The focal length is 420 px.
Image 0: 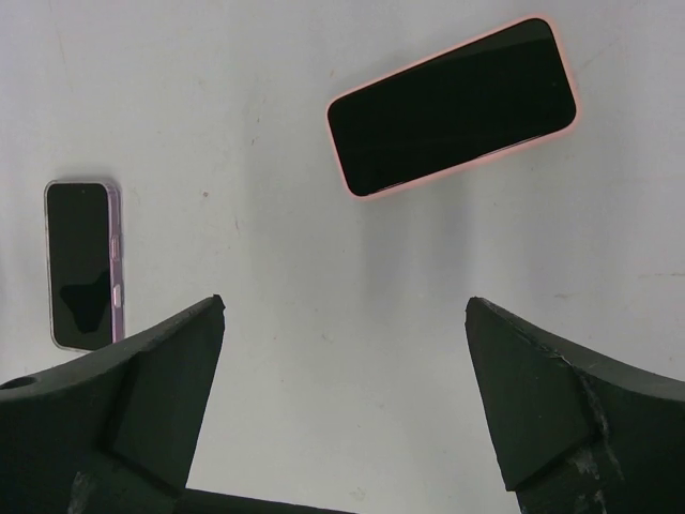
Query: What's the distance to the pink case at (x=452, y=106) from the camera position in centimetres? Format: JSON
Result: {"answer_cm": 26.5}
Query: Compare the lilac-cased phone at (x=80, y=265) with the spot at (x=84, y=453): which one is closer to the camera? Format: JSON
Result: {"answer": "spot at (x=84, y=453)"}
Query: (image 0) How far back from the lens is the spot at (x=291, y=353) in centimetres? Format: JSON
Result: {"answer_cm": 31.8}
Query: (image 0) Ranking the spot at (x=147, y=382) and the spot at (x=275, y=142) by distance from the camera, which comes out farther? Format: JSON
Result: {"answer": "spot at (x=275, y=142)"}
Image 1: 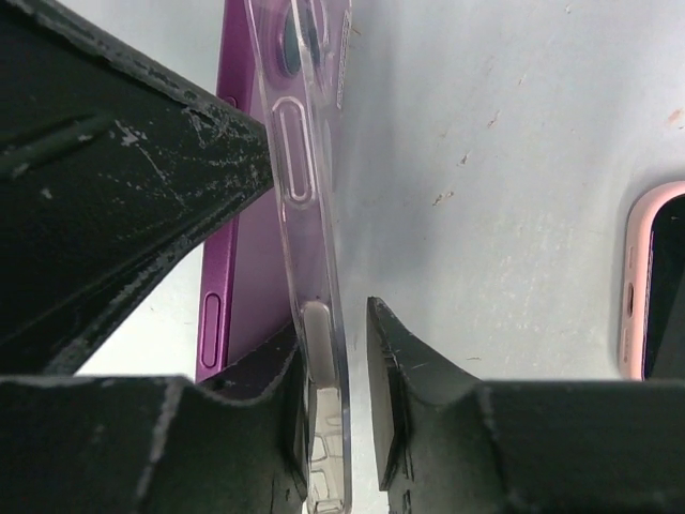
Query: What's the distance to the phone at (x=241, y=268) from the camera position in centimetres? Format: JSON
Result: {"answer_cm": 9.4}
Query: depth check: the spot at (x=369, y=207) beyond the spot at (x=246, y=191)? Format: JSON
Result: {"answer": true}
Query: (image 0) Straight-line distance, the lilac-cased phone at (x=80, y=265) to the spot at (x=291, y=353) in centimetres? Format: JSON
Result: {"answer_cm": 20.9}
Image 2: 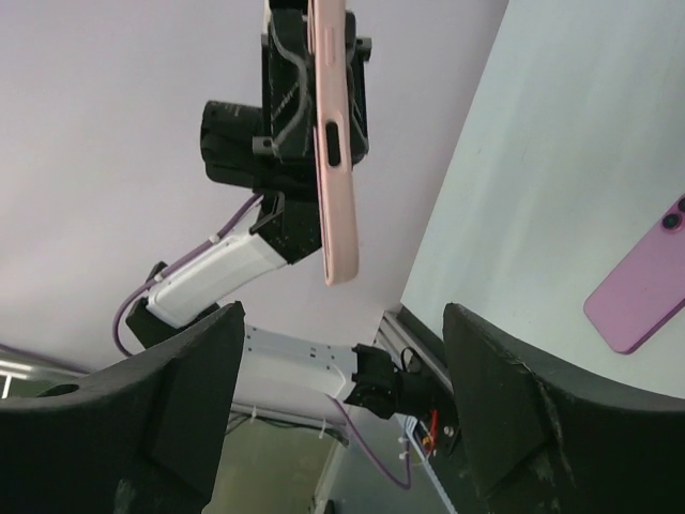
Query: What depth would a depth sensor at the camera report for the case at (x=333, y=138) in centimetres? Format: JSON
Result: {"answer_cm": 17.0}
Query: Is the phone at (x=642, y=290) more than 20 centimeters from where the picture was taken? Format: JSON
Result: {"answer": true}
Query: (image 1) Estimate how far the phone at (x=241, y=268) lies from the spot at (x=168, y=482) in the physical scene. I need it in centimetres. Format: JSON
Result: {"answer_cm": 6.0}
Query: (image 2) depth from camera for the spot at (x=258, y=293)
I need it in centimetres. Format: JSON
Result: {"answer_cm": 88.6}
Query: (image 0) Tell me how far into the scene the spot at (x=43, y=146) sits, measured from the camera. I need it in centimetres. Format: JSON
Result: {"answer_cm": 37.6}
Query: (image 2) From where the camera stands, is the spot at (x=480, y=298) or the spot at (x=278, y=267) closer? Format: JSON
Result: {"answer": "spot at (x=278, y=267)"}
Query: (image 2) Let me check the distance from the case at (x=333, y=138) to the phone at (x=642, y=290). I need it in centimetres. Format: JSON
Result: {"answer_cm": 34.8}
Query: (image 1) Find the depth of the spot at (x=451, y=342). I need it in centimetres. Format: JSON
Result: {"answer_cm": 16.0}
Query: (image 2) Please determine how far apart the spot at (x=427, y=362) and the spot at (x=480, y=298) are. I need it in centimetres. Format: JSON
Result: {"answer_cm": 14.9}
